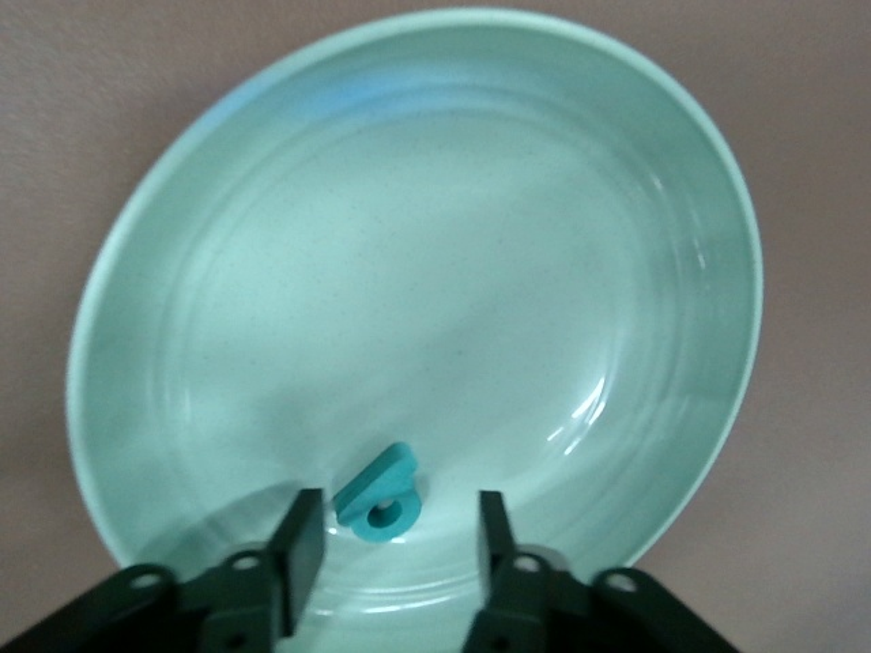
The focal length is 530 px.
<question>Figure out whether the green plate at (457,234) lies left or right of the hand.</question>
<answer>right</answer>
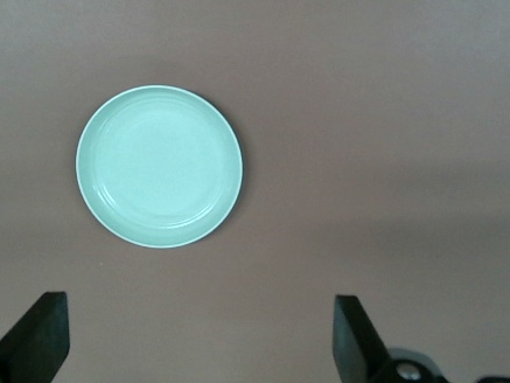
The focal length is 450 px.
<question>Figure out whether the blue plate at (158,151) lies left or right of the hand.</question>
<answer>left</answer>
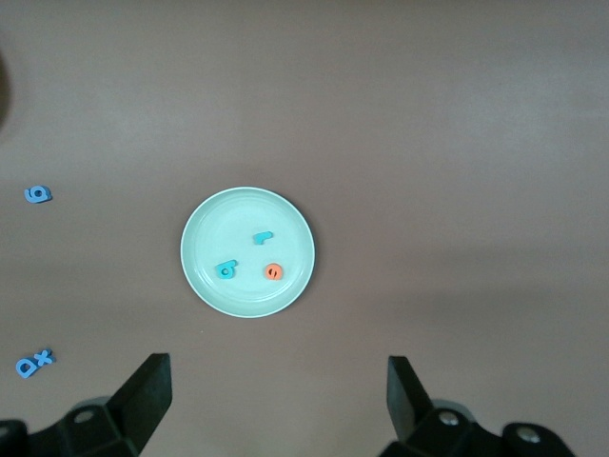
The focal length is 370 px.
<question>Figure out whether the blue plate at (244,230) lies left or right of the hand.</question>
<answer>left</answer>
